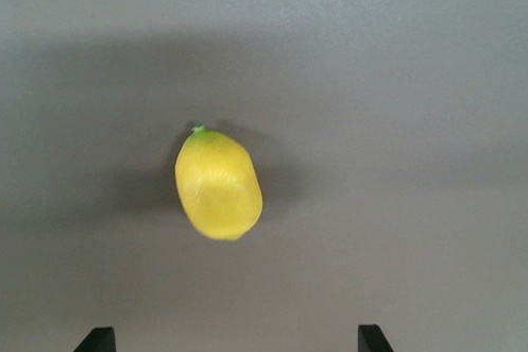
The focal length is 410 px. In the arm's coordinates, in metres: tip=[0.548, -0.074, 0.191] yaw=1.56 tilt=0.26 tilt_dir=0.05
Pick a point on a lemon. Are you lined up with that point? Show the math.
Lemon: at (218, 183)
Going straight down, the gripper lands at: (244, 189)
Error right in the image ≈ -0.018 m
Error up in the image ≈ 0.007 m
Image right, in the arm's axes = (cos(yaw), sin(yaw)) = (cos(1.56), sin(1.56)) = (0.011, 1.000)
Image up, in the arm's axes = (-sin(yaw), cos(yaw)) = (-1.000, 0.011)
Move = error right × image right + error up × image up = -0.018 × (0.011, 1.000) + 0.007 × (-1.000, 0.011) = (-0.007, -0.018) m
Target = tip + move = (0.548, -0.074) + (-0.007, -0.018) = (0.541, -0.092) m
Distance to move = √((-0.007)² + (-0.018)²) = 0.019 m
Lined up (within 0.02 m)? 0.019 < 0.02, so yes
